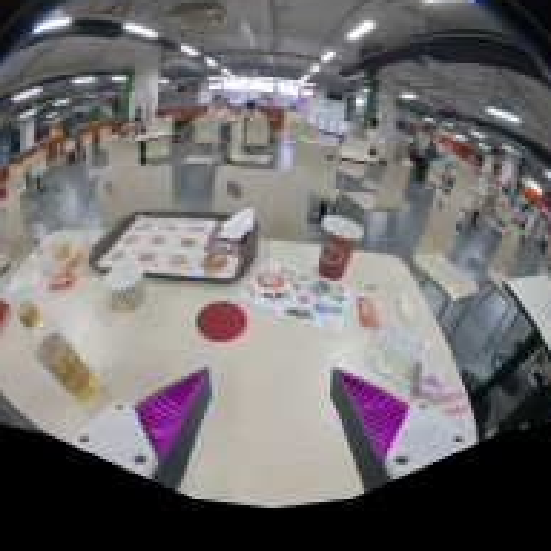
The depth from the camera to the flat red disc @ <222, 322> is 16.9in.
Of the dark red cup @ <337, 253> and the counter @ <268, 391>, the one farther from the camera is the dark red cup.
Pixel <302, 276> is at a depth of 22.0in.
